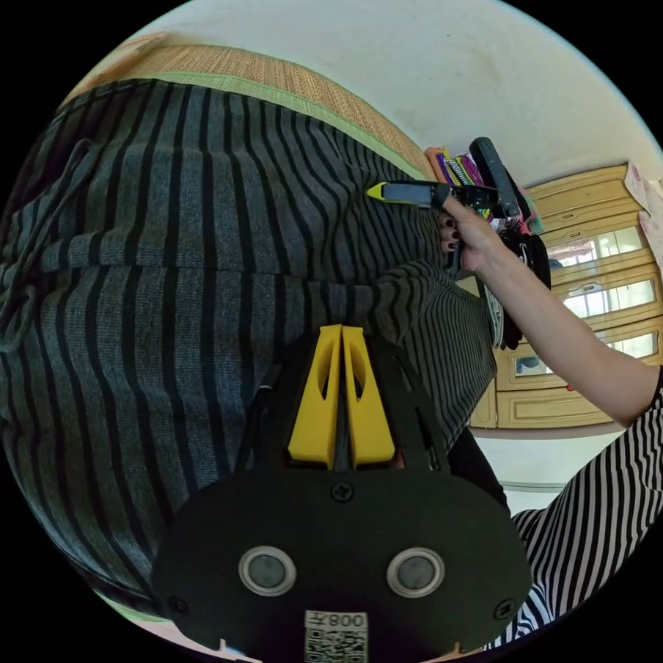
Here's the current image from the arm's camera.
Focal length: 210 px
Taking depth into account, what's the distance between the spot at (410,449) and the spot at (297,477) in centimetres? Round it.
Approximately 4 cm.

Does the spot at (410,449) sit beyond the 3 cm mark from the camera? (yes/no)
Yes.

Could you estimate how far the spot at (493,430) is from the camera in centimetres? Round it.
Approximately 138 cm.

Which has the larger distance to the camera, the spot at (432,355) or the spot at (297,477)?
The spot at (432,355).

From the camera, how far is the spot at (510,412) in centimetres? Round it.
Approximately 126 cm.

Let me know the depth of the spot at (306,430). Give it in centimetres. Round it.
Approximately 7 cm.

